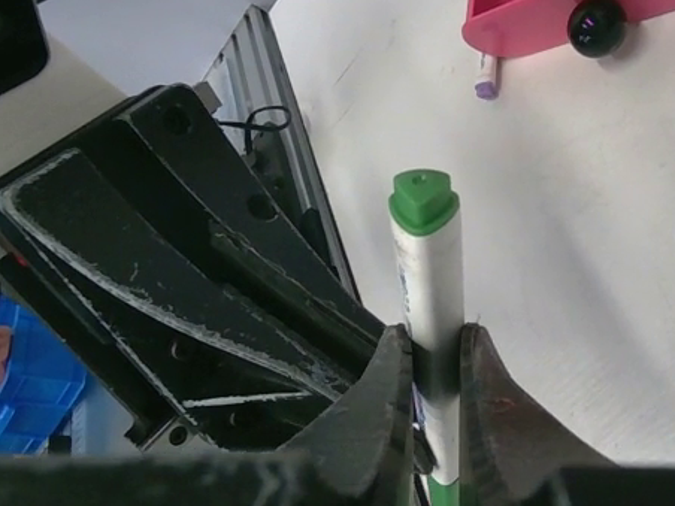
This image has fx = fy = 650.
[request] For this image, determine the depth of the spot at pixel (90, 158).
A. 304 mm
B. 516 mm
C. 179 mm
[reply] C. 179 mm
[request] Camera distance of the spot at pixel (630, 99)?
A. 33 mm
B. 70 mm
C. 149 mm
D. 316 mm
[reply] D. 316 mm
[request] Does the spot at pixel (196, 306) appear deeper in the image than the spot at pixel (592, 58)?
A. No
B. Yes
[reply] A. No
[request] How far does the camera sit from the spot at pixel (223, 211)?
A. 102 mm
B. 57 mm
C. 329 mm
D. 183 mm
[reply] D. 183 mm
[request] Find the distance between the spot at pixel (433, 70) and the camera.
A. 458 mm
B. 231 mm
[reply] A. 458 mm
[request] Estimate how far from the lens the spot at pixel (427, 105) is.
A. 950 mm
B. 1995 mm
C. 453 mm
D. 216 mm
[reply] C. 453 mm
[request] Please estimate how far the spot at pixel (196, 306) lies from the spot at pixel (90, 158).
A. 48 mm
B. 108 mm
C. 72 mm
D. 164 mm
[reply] A. 48 mm
